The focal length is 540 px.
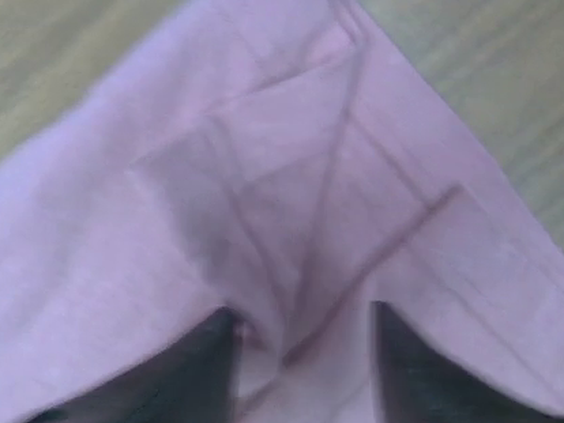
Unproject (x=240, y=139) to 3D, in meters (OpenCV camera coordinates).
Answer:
(-0.013, -0.023, 0.176)

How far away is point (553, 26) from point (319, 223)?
9.9 cm

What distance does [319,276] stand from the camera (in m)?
0.179

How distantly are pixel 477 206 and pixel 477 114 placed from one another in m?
0.030

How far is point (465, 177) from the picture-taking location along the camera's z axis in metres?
0.175

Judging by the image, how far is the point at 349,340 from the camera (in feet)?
0.594

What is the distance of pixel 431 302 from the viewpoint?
0.179 metres

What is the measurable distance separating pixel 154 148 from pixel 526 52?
0.405ft

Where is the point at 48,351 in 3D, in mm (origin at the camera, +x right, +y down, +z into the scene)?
(-79, 48, 184)

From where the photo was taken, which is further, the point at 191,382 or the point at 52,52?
the point at 52,52

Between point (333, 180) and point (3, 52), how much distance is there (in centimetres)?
11.0

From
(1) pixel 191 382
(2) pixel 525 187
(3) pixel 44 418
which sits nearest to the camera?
(3) pixel 44 418

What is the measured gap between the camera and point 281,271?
0.180m

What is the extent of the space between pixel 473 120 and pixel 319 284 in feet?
0.242

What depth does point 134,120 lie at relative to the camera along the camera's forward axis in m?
0.177

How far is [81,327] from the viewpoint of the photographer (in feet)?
0.601

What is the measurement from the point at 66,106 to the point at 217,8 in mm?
57

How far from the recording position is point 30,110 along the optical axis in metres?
0.177

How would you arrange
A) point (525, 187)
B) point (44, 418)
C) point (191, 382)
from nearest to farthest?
point (44, 418), point (191, 382), point (525, 187)

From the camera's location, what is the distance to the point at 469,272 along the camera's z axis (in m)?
0.178

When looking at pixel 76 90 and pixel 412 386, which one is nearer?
pixel 412 386

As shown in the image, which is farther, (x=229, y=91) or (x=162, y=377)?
(x=229, y=91)

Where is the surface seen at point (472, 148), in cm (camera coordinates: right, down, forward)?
(6.2, -2.1, 17.4)
